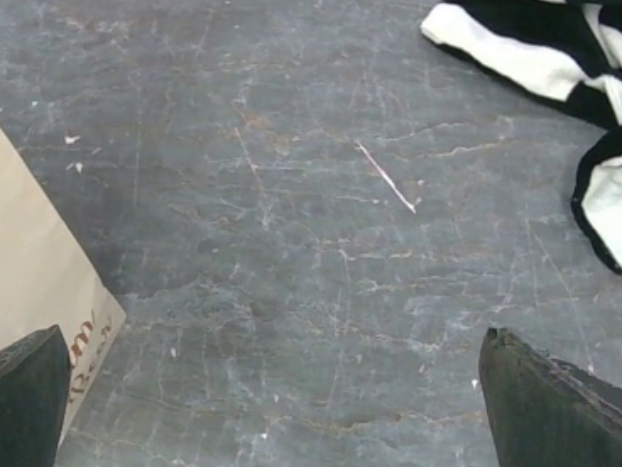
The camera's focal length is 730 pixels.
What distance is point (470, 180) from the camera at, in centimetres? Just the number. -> 51.3
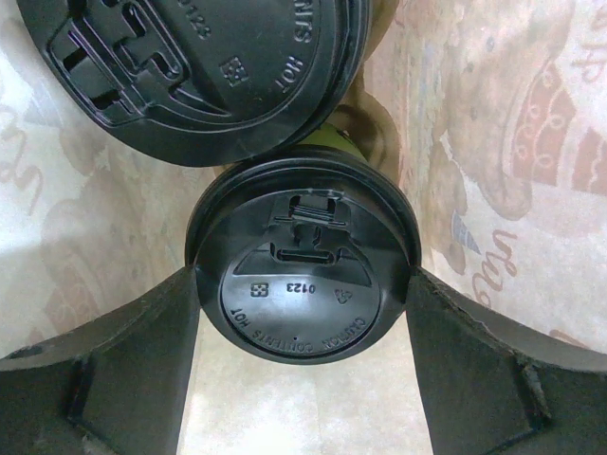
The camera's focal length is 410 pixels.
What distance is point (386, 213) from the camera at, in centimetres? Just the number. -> 13.6
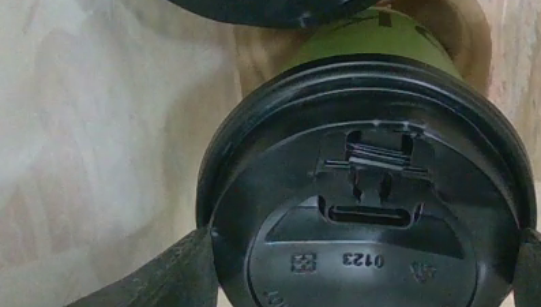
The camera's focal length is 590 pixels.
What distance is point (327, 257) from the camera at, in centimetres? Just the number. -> 14.2
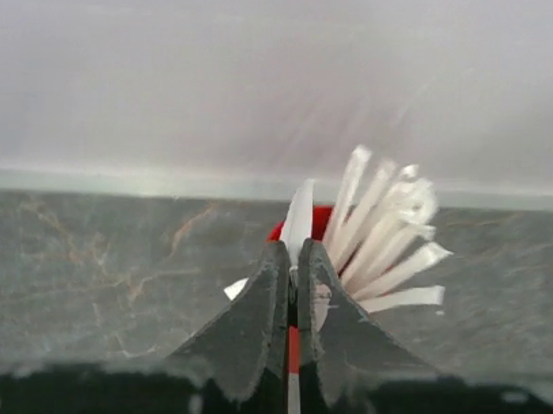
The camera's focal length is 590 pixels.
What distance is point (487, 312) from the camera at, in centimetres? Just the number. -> 61.9
